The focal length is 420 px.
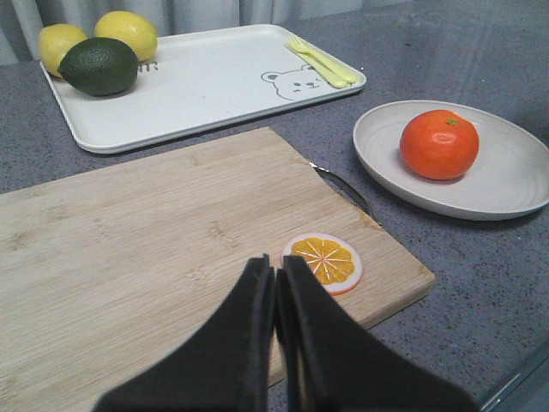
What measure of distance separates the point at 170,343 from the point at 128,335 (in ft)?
0.087

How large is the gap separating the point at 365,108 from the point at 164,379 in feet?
1.691

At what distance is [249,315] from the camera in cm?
8.7

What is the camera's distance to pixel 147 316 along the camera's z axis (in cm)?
26.7

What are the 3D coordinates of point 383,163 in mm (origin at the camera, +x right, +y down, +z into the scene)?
(115, -25, 445)

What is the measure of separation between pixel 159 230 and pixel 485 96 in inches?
19.41

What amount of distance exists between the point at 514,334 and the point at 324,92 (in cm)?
36.9

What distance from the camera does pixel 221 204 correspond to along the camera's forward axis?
0.354m

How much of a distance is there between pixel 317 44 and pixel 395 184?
0.419 metres

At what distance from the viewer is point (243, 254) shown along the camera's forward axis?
0.312 meters

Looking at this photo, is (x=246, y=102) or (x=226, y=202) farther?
(x=246, y=102)

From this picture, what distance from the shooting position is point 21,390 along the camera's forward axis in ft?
0.742

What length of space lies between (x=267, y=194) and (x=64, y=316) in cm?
17.8

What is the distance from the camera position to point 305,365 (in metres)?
0.074

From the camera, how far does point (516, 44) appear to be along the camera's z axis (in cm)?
77.3

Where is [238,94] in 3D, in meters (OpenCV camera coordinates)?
(-0.048, -0.119, 0.543)

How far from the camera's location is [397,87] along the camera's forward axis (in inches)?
23.57

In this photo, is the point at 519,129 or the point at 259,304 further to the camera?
the point at 519,129

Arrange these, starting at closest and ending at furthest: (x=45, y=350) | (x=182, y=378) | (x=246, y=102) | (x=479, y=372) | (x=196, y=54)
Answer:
(x=182, y=378)
(x=45, y=350)
(x=479, y=372)
(x=246, y=102)
(x=196, y=54)

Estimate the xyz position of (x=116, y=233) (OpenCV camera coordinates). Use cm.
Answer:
(-12.1, 3.6, 32.1)

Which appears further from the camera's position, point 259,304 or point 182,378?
point 259,304

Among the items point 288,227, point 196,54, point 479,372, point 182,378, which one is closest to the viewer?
point 182,378

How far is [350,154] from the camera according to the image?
0.457m
